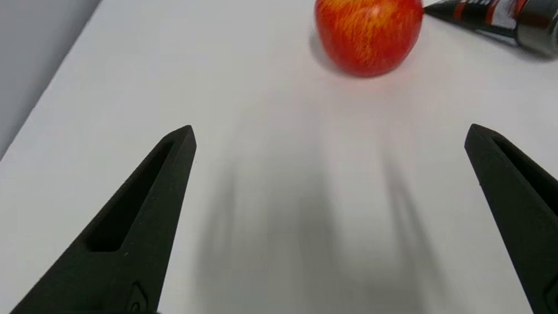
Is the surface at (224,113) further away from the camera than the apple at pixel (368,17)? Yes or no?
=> Yes.
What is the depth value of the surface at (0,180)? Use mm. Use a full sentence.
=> The surface at (0,180) appears at a camera distance of 299 millimeters.
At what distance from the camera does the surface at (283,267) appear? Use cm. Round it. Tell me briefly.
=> The surface at (283,267) sits 20 centimeters from the camera.
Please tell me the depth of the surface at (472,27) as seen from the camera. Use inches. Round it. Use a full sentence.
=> In camera coordinates, the surface at (472,27) has a depth of 11 inches.
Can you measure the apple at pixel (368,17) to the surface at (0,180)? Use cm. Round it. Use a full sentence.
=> A straight line from the apple at pixel (368,17) to the surface at (0,180) would be 31 centimeters long.
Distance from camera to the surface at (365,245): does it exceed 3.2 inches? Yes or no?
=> Yes.
